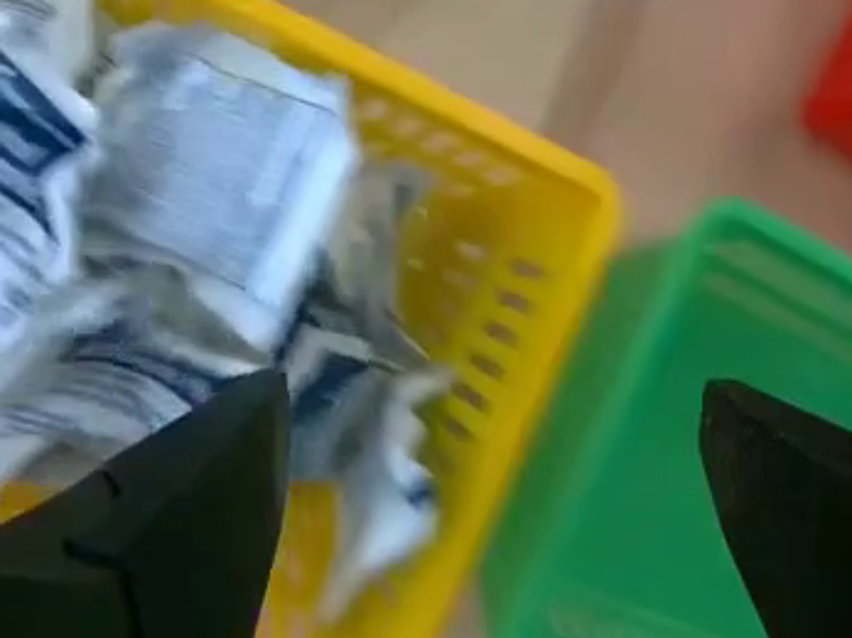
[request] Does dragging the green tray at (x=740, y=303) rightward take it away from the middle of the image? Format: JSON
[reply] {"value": "yes"}
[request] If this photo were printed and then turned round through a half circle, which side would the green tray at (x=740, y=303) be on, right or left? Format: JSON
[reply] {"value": "left"}
